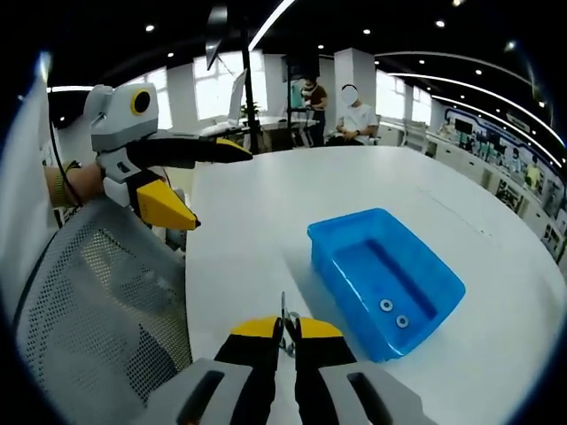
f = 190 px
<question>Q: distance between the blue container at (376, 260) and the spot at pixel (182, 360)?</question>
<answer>0.260 m</answer>
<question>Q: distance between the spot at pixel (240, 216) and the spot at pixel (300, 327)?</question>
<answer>0.266 m</answer>
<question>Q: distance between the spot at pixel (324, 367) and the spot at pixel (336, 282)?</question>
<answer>0.126 m</answer>
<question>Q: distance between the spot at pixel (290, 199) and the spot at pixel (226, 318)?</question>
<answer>0.257 m</answer>
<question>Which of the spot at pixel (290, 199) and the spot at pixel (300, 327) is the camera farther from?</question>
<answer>The spot at pixel (290, 199)</answer>
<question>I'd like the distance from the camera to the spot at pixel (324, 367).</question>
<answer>0.054 m</answer>
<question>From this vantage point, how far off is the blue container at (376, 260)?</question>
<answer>0.227 m</answer>
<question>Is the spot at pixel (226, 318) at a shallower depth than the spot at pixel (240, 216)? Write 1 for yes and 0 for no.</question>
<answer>1</answer>
